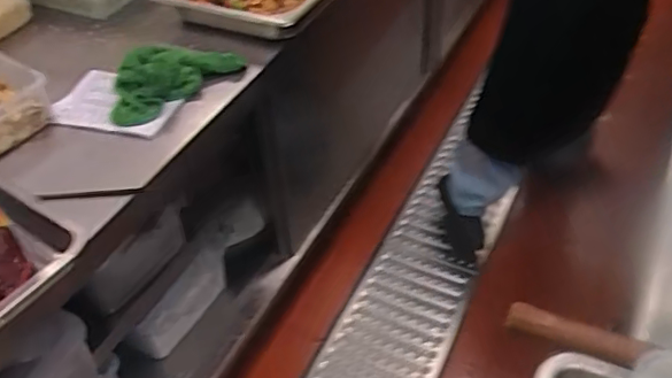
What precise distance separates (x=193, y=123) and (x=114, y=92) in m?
0.16

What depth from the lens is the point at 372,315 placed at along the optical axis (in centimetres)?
170.8

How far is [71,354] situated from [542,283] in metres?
1.21

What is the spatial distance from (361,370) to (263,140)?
630 millimetres

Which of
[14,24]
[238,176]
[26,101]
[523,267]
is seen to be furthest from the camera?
[523,267]

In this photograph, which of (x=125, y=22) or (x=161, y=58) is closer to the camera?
(x=161, y=58)

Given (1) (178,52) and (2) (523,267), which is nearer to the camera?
(1) (178,52)

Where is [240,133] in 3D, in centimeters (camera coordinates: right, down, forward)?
(-19.5, -11.3, 129.2)

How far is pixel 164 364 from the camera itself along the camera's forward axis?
1380 mm

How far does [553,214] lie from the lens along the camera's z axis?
177.0cm

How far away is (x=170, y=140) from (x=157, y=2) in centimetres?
36.2

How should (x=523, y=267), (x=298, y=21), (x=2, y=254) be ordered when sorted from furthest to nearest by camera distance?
(x=523, y=267), (x=298, y=21), (x=2, y=254)

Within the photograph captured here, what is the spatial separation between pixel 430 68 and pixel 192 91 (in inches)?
46.35

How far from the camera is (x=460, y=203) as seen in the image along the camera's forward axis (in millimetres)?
1745

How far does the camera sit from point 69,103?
1.06 meters

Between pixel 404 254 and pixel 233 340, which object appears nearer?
pixel 233 340

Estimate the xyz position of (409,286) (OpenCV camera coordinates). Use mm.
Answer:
(203, 271, 1782)

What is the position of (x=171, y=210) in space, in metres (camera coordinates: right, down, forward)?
(-0.313, 0.041, 1.208)

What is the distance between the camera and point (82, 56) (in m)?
1.20

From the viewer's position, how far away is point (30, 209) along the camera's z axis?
0.82 metres

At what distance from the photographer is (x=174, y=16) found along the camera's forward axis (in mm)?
1222

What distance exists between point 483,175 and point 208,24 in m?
0.90

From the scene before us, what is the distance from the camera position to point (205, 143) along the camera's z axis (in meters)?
1.07
